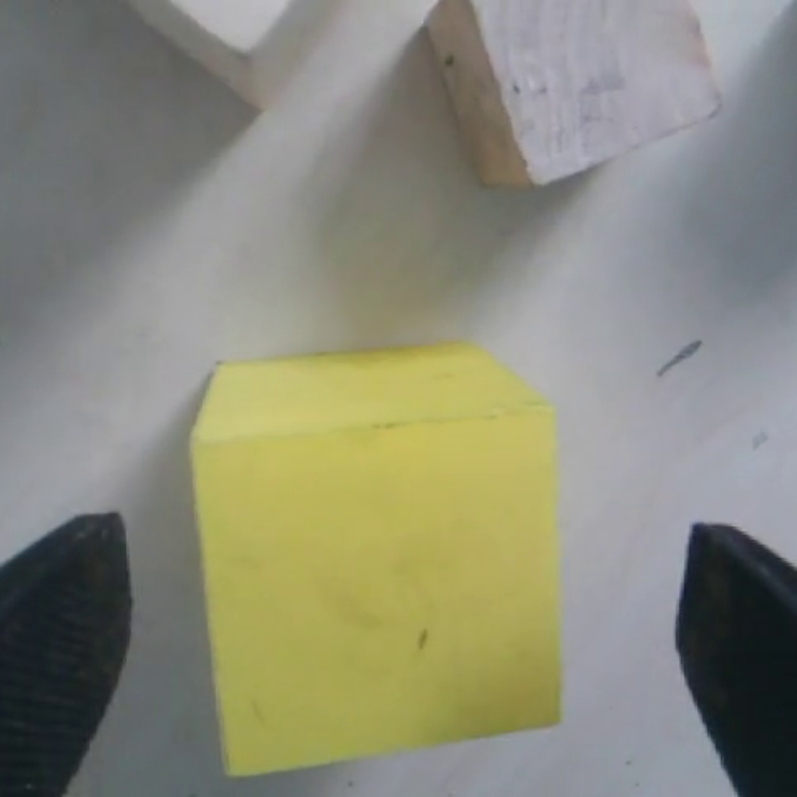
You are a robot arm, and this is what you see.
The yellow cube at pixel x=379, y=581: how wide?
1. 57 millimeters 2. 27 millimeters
1
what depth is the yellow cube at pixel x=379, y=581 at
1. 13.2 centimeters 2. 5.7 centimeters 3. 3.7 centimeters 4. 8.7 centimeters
1
